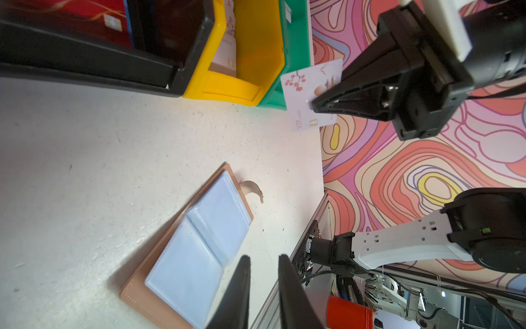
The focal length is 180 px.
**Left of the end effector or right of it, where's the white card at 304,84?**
right

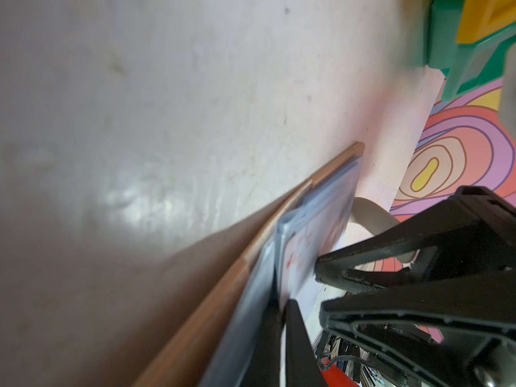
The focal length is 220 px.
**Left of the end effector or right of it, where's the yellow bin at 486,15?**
right

